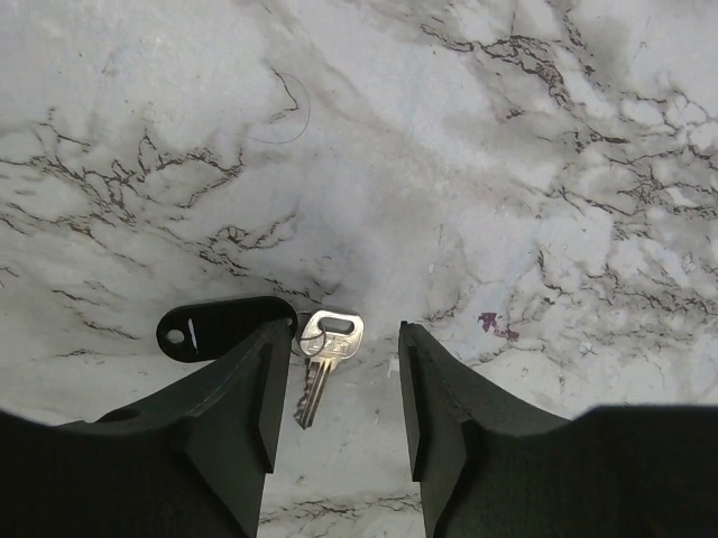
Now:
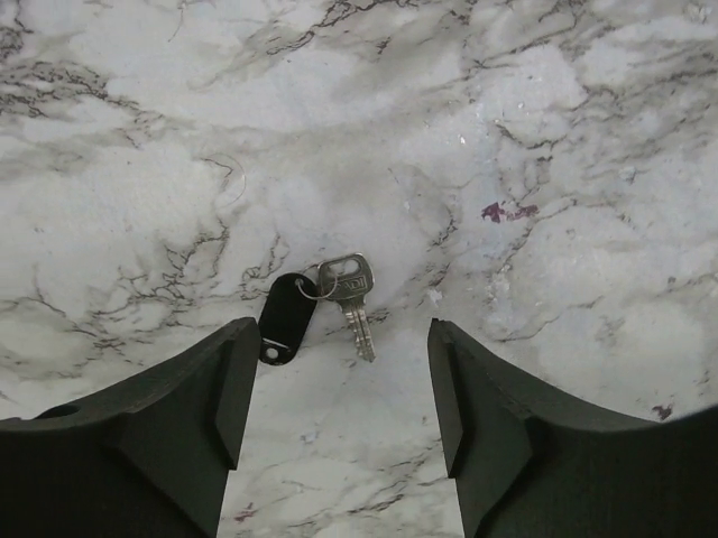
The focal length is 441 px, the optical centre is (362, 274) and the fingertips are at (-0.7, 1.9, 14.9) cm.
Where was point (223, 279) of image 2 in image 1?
[193, 219]
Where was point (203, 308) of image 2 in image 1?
[140, 236]
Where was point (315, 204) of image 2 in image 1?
[354, 208]
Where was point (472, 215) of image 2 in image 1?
[472, 312]
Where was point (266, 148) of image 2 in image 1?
[349, 116]
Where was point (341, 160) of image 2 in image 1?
[408, 186]
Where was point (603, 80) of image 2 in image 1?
[618, 268]
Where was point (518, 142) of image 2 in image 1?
[543, 275]
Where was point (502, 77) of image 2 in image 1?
[568, 215]
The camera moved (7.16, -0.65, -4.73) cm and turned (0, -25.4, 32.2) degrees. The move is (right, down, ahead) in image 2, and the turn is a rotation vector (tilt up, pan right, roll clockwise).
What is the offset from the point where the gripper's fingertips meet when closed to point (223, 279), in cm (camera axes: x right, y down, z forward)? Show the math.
Match in image 1: (193, 219)
Lens distortion: small
With the camera's turn undone = (193, 219) rotated by (0, 25.4, -32.2) degrees = (384, 263)
Parallax in x = 384 − 223 = 161 px
Pixels from centre = 384 − 362 = 22 px
Depth = (focal length × move right − pixels from centre × move ahead) ÷ parallax = (441 × 7.16 − 22 × (-4.73)) ÷ 161 = (3157.56 − (-104.06)) ÷ 161 = 3261.62 ÷ 161 = 20.3 cm
Right of the camera = (x − centre x) × depth ÷ focal length = (223 − 362) × 20.3 ÷ 441 = -6.4 cm
Down from the camera = (y − centre y) × depth ÷ focal length = (279 − 274) × 20.3 ÷ 441 = 0.2 cm
Offset = (right, down, depth) − fingertips = (-6.4, 0.2, 20.3) − (-0.7, 1.9, 14.9) = (-5.7, -1.7, 5.4) cm
Between the fingers? no
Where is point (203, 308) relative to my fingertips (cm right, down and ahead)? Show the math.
Match in image 1: (140, 236)
Lens distortion: small
With the camera's turn undone = (140, 236) rotated by (0, 25.4, -32.2) degrees = (355, 300)
Parallax in x = 355 − 203 = 152 px
Pixels from centre = 355 − 362 = -7 px
Depth = (focal length × move right − pixels from centre × move ahead) ÷ parallax = (441 × 7.16 − (-7) × (-4.73)) ÷ 152 = (3157.56 − 33.11) ÷ 152 = 3124.45 ÷ 152 = 20.6 cm
Right of the camera = (x − centre x) × depth ÷ focal length = (203 − 362) × 20.6 ÷ 441 = -7.4 cm
Down from the camera = (y − centre y) × depth ÷ focal length = (308 − 274) × 20.6 ÷ 441 = 1.6 cm
Offset = (right, down, depth) − fingertips = (-7.4, 1.6, 20.6) − (-0.7, 1.9, 14.9) = (-6.7, -0.3, 5.7) cm
Between the fingers? no
